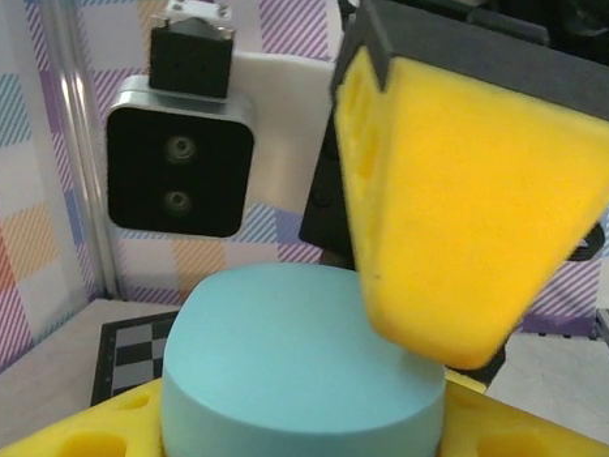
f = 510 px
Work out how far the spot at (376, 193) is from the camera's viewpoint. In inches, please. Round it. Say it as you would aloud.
three inches
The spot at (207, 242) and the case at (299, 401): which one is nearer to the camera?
the case at (299, 401)
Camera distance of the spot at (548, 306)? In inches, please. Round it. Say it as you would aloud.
twenty-eight inches
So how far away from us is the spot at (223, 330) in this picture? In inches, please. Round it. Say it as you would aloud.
three inches
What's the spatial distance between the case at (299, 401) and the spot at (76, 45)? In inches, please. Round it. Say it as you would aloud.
thirty-one inches
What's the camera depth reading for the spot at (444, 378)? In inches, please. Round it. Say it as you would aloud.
three inches
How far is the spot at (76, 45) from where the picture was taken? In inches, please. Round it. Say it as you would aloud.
twenty-eight inches
